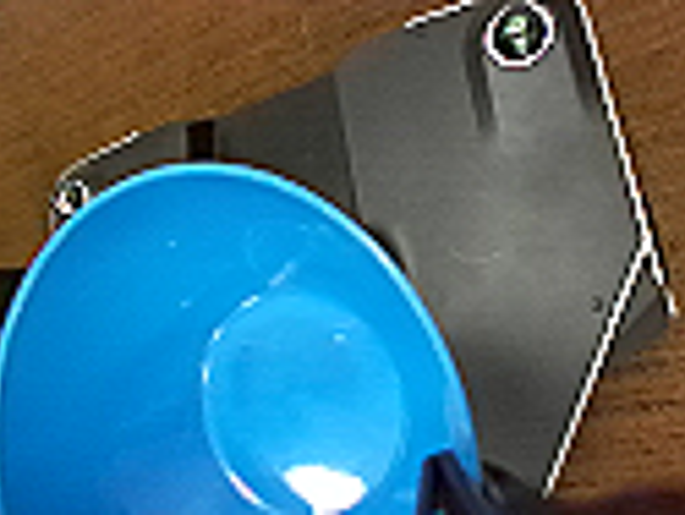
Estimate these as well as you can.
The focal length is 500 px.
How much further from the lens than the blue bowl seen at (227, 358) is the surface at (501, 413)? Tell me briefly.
Estimated 17.3 cm.
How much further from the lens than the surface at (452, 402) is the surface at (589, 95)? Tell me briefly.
Estimated 26.0 cm.
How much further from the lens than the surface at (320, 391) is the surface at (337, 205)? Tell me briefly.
Estimated 31.9 cm.
